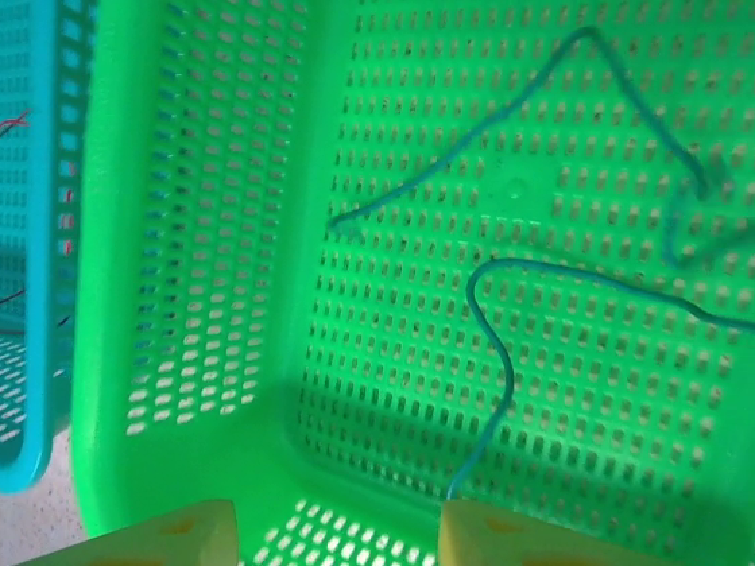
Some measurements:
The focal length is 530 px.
(1) If the end effector travels 0.33 m straight along where it's pointed, does it stop short of the green basket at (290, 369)? (yes/no)
Solution: No.
(2) Do you need to move left to be aligned with the green basket? (yes/no)
Solution: Yes.
